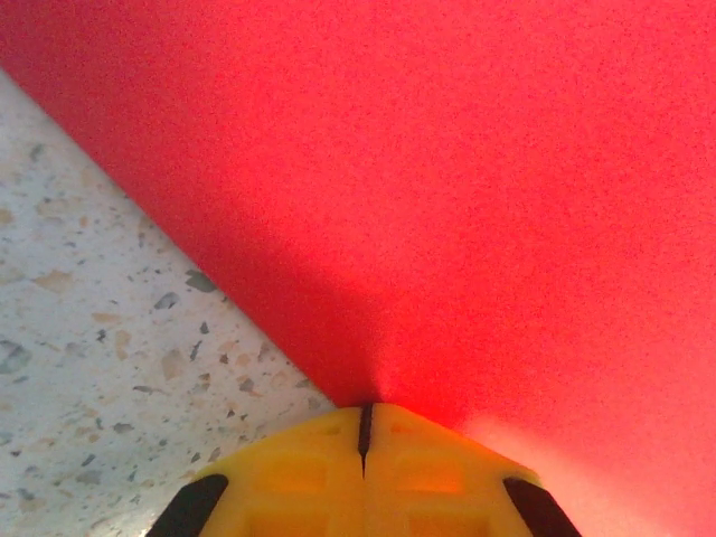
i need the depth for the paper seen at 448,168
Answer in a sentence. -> I'd say 7.3 centimeters.
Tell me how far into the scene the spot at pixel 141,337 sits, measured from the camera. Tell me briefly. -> Roughly 6.8 centimeters from the viewpoint.
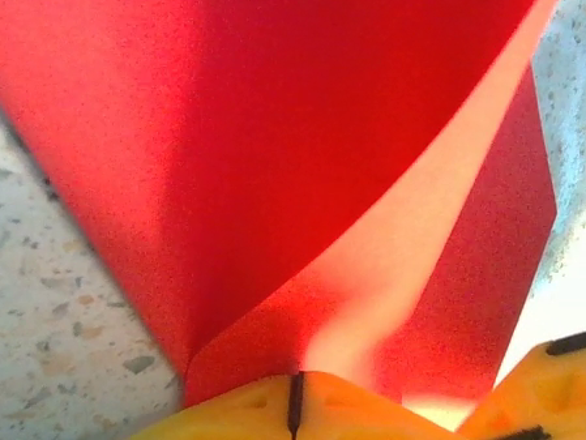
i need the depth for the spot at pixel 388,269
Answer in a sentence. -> I'd say 9.8 centimeters.
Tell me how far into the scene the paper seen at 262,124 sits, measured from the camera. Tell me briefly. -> Roughly 7.2 centimeters from the viewpoint.
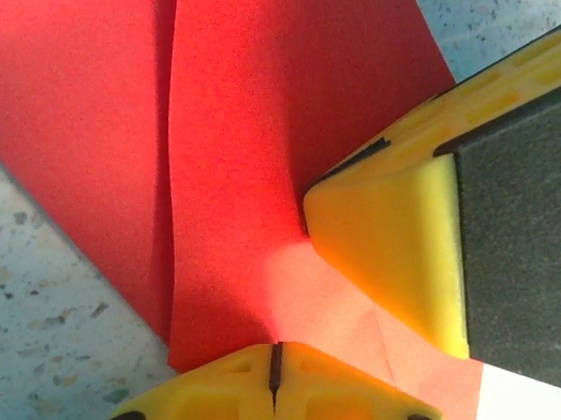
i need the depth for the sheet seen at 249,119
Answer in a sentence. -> I'd say 8.4 centimeters.
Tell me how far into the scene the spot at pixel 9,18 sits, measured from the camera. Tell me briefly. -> Roughly 6.2 centimeters from the viewpoint.
